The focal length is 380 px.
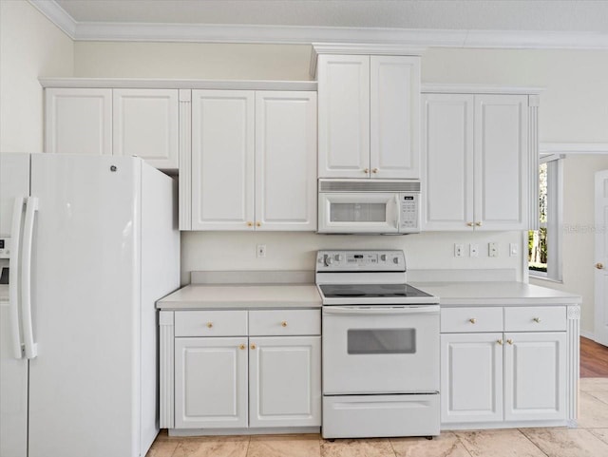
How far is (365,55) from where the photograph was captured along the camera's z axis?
2.46 m

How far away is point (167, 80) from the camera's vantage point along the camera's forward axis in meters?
2.48

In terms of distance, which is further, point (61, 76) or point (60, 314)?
point (61, 76)

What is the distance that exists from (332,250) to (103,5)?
7.58 ft

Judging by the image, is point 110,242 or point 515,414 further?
point 515,414

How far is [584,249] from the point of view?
409cm

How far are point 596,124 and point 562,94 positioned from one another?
14.2 inches

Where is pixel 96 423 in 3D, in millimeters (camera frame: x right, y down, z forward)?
(-1025, 962, 1859)

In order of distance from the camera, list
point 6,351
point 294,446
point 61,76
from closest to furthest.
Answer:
point 6,351 < point 294,446 < point 61,76

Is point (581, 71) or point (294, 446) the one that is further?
point (581, 71)

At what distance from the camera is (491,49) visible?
2941 millimetres

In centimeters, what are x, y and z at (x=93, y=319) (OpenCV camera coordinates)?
(-103, 45, 185)

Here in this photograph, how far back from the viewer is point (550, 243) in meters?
4.50

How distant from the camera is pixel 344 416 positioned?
2.19 metres

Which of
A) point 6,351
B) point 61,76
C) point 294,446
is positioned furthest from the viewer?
point 61,76

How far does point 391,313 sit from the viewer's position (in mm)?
2188

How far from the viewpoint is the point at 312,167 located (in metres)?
2.53

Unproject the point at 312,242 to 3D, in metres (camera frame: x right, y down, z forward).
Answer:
(0.06, 0.11, 2.86)

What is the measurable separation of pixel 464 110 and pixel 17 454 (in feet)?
10.7

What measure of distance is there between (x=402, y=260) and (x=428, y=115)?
1043mm

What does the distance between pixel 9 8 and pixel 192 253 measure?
1.83m

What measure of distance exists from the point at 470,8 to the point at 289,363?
2.62 metres

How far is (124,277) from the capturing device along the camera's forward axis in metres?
1.87
